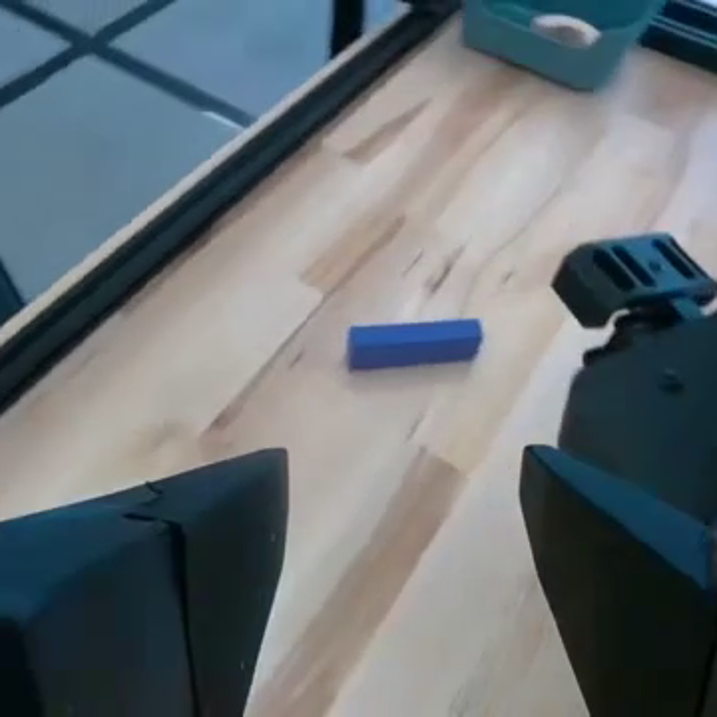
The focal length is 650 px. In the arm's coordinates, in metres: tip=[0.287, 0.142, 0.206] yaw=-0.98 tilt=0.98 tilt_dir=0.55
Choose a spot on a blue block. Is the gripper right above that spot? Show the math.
Blue block: pixel (433, 341)
Going straight down, the gripper lands at: (335, 695)
Error right in the picture: about 0.051 m
Error up in the picture: about 0.178 m
Picture right, in the arm's axes = (cos(yaw), sin(yaw)) = (cos(-0.98), sin(-0.98)) = (0.557, -0.830)
Picture up, in the arm's axes = (-sin(yaw), cos(yaw)) = (0.830, 0.557)
Move = error right * picture right + error up * picture up = 0.051 * (0.557, -0.830) + 0.178 * (0.830, 0.557) = (0.176, 0.057) m
Goal = tip + move = (0.287, 0.142) + (0.176, 0.057) = (0.463, 0.199) m
Distance to move = sqrt(0.176^2 + 0.057^2) = 0.185 m
Lined up (within 0.02 m)? 0.185 >= 0.02, so no
